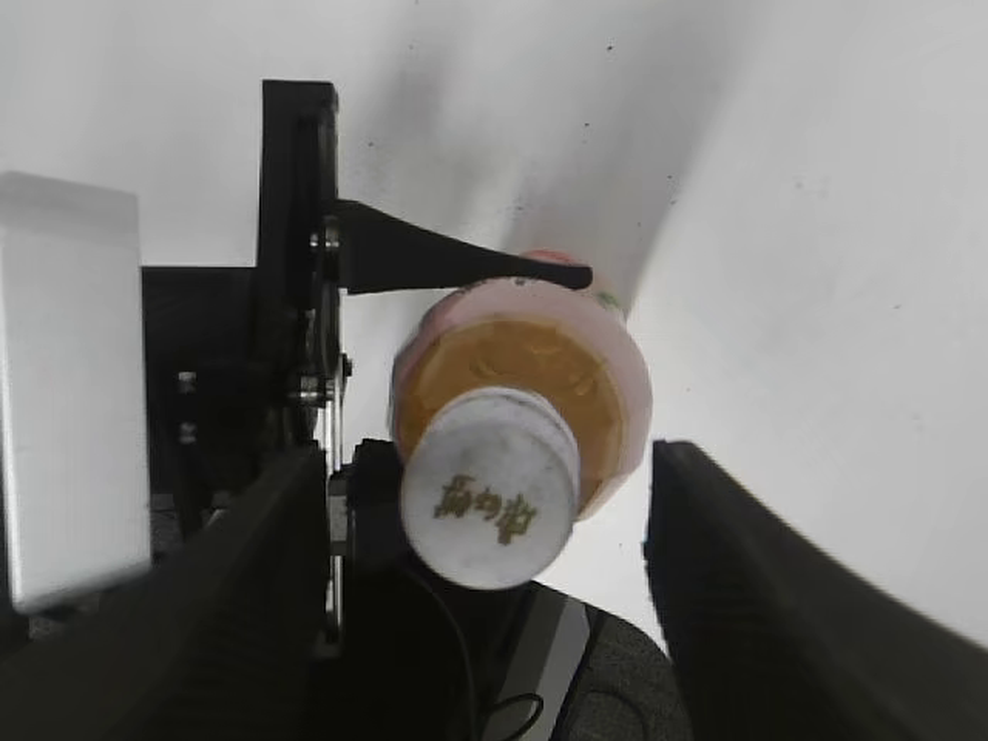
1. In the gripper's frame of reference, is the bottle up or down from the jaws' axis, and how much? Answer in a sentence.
The up/down move of the end effector in its own frame that lines it up with the bottle is 5 mm up.
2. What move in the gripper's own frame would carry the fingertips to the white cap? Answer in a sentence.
My fingers reach the white cap once I move 0 mm right, 3 mm up and 3 mm forward.
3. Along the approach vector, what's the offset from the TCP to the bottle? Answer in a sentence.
Depth-wise, along the approach, the bottle lies in front of the fingers by 13 mm.
